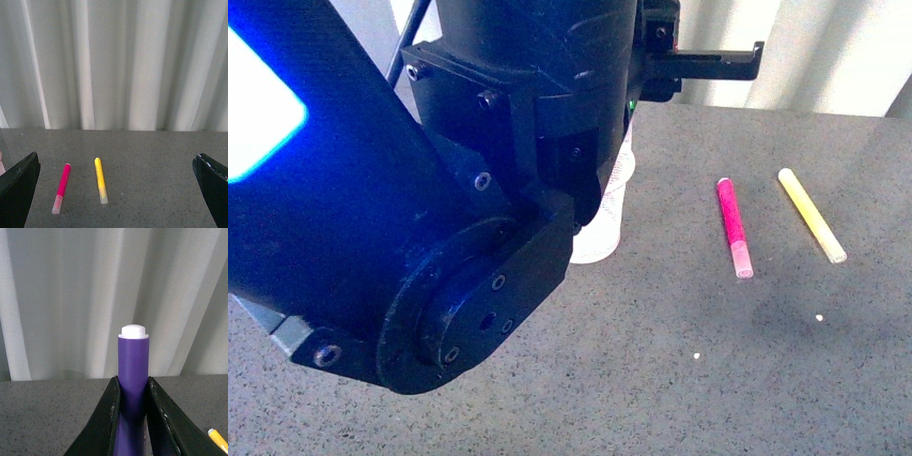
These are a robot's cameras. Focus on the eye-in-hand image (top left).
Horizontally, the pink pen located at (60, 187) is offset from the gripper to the left.
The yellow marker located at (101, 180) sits 36 cm from the gripper's fingertips.
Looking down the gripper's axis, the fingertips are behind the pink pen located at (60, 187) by 21 cm.
